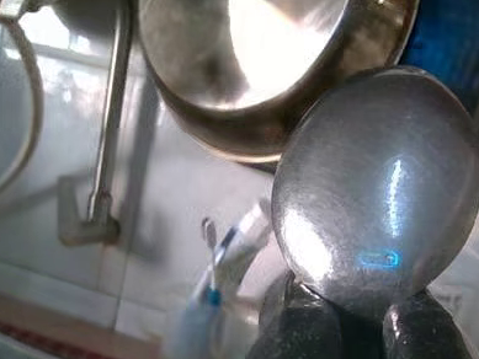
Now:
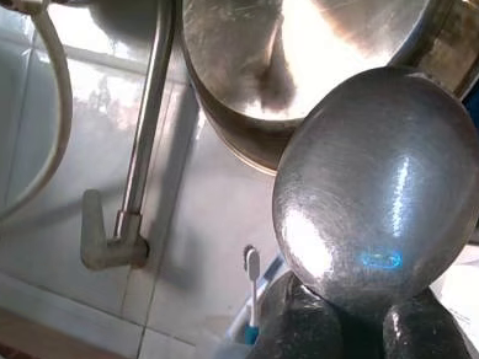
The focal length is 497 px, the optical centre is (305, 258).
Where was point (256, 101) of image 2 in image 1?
[207, 93]
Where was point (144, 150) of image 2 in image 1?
[111, 138]
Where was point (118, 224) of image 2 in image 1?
[91, 206]
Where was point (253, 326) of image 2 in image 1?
[214, 289]
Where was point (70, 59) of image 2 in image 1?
[38, 56]
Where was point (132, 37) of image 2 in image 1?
[92, 32]
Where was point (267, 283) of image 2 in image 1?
[224, 251]
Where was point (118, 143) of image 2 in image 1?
[86, 130]
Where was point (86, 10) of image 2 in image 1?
[49, 8]
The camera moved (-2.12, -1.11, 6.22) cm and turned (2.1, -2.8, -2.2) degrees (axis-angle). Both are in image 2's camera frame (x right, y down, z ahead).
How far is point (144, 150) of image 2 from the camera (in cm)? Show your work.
Match in image 1: (111, 138)
Lens distortion: small
With the camera's turn undone = (111, 138) rotated by (-2.1, 2.8, 2.2) degrees = (144, 152)
Parallax in y = 152 − 150 = 2 px, too small to triangulate
Estimated depth ≈ 43.9 cm
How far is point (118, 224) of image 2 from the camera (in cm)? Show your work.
Match in image 1: (91, 206)
Lens distortion: small
With the camera's turn undone = (91, 206) rotated by (-2.1, 2.8, 2.2) degrees = (122, 218)
Parallax in y = 218 − 224 = -6 px, too small to triangulate
Estimated depth ≈ 44.3 cm
